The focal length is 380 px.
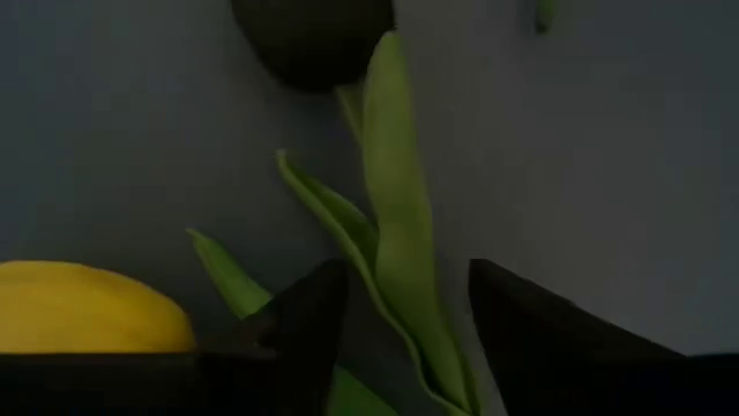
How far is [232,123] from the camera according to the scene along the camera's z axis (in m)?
0.091

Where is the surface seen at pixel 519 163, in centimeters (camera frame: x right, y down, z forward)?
(4.3, -1.4, 11.0)

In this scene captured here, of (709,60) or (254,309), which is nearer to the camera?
(254,309)

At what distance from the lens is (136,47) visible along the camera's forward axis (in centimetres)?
8.6

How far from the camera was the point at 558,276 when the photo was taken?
0.379 feet

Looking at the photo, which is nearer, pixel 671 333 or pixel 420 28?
pixel 420 28

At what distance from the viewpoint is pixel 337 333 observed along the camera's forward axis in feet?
0.323

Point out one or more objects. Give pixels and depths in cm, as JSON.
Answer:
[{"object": "yellow bud", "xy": [81, 311], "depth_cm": 6.0}]

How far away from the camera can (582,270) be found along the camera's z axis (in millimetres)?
117

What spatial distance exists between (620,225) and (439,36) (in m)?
0.083

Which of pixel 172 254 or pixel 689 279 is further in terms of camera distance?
pixel 689 279

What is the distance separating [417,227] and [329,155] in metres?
0.029

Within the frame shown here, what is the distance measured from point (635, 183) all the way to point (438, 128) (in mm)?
71

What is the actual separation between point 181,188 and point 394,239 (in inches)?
2.07

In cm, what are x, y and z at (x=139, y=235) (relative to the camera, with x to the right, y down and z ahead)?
(-5.5, 0.6, 8.8)

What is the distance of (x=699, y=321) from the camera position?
0.130m

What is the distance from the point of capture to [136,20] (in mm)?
85

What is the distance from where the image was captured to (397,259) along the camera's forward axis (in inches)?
3.58
